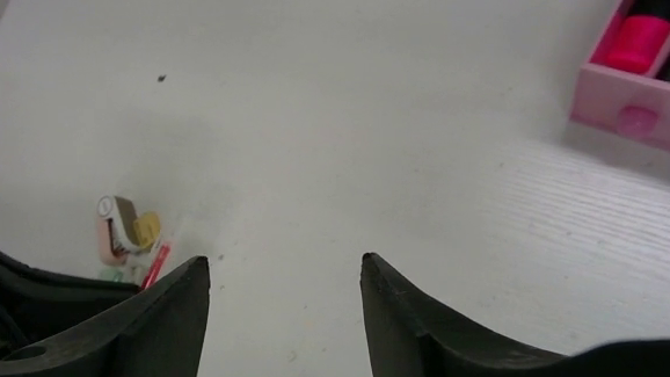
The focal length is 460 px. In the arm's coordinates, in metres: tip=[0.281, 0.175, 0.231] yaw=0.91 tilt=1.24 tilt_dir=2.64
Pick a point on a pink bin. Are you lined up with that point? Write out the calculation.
Pink bin: pixel (624, 98)
Going straight down, the gripper lands at: (417, 315)
Error right in the image ≈ 0.137 m
Error up in the image ≈ 0.107 m
Image right, in the arm's axes = (cos(yaw), sin(yaw)) = (cos(0.91), sin(0.91)) = (0.614, 0.790)
Image up, in the arm's axes = (-sin(yaw), cos(yaw)) = (-0.790, 0.614)
Move = error right × image right + error up × image up = 0.137 × (0.614, 0.790) + 0.107 × (-0.790, 0.614) = (0.000, 0.174) m
New position = tip + move = (0.281, 0.175) + (0.000, 0.174) = (0.281, 0.349) m
Length of the move = √(0.000² + 0.174²) = 0.174 m
Lined up (within 0.02 m)? 0.174 ≥ 0.02, so no
